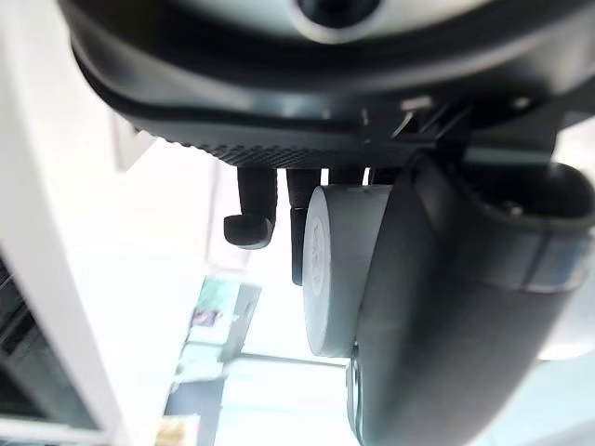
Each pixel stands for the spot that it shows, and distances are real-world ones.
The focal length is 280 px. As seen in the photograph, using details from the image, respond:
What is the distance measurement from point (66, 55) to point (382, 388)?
196 mm

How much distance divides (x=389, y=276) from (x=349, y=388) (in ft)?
0.153

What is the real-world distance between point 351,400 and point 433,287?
0.052 meters

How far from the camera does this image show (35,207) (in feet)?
0.491

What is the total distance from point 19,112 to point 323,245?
145mm

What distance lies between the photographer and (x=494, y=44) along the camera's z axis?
3.8cm

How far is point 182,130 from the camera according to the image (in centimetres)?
5.6

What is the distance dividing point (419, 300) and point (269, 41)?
50mm

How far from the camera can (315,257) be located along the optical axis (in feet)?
0.335

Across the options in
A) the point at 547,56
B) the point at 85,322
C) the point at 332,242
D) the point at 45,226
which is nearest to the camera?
the point at 547,56

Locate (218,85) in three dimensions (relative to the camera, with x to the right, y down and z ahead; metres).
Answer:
(-0.015, -0.025, 0.045)

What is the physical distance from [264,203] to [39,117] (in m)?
0.109

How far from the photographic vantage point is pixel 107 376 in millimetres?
294

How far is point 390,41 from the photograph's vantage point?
0.040 meters

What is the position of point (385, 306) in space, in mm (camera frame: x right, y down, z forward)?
(17, 15, 62)

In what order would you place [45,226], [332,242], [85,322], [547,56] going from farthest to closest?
[85,322] → [45,226] → [332,242] → [547,56]

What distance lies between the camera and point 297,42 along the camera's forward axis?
1.60 inches

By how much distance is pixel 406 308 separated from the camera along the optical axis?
55mm

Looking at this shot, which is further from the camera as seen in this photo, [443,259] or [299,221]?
[299,221]

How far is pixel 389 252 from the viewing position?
0.060 metres

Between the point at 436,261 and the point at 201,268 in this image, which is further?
the point at 201,268

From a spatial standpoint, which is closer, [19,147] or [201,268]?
[19,147]

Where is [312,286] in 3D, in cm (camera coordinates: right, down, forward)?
(0.1, 1.9, 10.5)
